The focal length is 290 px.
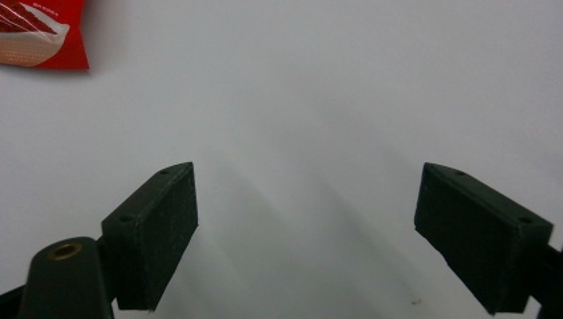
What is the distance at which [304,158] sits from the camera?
0.137m

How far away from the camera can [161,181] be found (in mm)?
78

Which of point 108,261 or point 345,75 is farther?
point 345,75

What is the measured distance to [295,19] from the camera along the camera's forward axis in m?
0.181

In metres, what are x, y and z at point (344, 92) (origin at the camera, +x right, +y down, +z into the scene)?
(0.035, -0.037, 0.160)

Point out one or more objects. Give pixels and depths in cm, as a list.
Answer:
- bag [40,33]: 12.5 cm

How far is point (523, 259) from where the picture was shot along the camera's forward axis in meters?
0.062

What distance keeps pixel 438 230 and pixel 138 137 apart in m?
0.123

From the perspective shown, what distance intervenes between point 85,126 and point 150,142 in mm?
29

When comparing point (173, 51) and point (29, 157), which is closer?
point (29, 157)

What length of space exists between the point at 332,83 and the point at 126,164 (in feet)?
0.367

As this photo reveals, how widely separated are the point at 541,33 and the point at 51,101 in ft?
1.044

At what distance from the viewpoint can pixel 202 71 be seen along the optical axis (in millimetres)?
151

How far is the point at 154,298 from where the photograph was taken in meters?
0.067

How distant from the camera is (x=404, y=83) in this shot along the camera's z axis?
17.0 cm

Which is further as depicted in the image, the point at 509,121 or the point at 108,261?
the point at 509,121

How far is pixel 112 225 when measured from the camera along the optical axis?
0.061 metres

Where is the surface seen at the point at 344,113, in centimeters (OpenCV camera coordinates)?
(3.4, -2.4, 15.3)
